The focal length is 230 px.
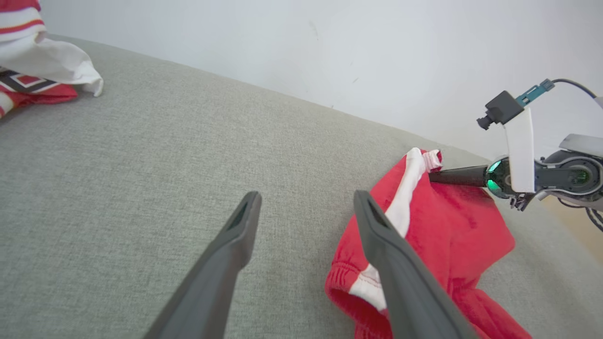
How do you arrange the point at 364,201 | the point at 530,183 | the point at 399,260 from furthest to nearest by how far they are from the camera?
the point at 530,183, the point at 364,201, the point at 399,260

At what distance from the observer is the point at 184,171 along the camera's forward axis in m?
0.183

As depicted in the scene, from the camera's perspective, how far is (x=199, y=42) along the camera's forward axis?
0.552 metres

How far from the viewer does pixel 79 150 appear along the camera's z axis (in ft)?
0.547

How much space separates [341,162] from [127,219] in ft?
0.663

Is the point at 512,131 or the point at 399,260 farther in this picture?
the point at 512,131

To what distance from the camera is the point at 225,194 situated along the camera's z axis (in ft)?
0.593

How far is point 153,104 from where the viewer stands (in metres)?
0.234

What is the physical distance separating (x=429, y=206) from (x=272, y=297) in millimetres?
182

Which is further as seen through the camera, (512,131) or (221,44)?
(221,44)

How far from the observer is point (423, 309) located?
0.055m

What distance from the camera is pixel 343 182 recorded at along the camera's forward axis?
0.241 m

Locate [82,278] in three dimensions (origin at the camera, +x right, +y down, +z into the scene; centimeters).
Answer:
(-11.4, 6.2, 11.7)

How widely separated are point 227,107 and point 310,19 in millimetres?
395

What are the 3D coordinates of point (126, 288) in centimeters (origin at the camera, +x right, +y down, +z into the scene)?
(-9.3, 6.8, 12.1)

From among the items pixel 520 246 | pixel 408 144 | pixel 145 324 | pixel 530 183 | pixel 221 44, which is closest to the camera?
pixel 145 324

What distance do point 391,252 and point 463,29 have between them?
753mm

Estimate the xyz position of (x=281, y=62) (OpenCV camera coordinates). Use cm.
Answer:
(-4.5, -25.9, 60.4)

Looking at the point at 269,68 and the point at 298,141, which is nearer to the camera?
the point at 298,141

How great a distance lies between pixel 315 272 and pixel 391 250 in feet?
0.351

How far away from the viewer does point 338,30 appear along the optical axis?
56.5 centimetres

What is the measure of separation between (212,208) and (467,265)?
0.732ft

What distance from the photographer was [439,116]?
768mm
